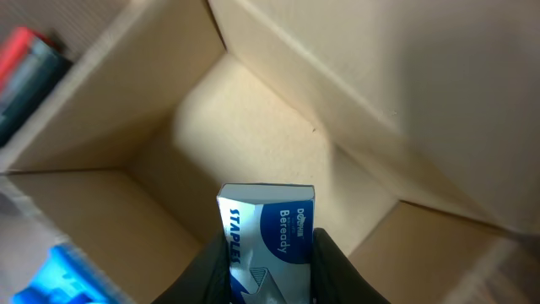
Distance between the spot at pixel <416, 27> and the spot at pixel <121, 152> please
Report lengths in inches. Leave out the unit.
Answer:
8.0
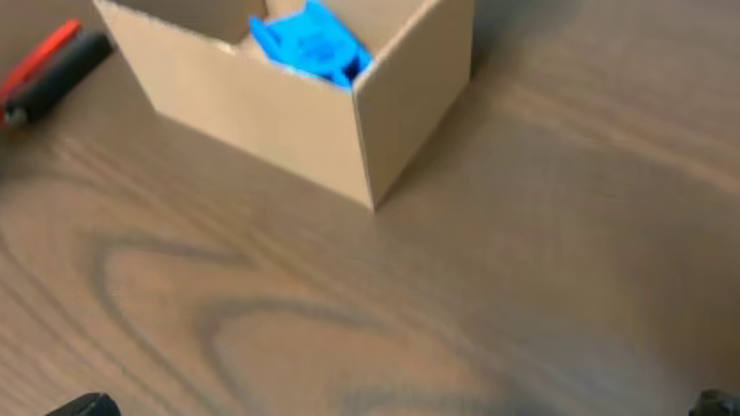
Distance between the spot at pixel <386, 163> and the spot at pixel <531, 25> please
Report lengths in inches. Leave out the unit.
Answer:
7.7
